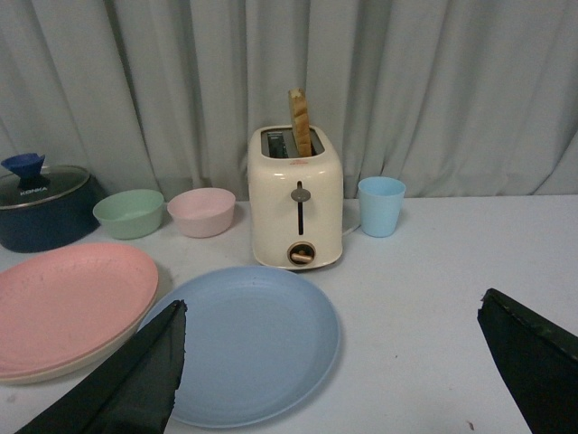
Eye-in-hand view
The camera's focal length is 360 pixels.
Tell the distance of the fingers tips to the blue plate seen at (247,339). (in meters)
=> 0.343
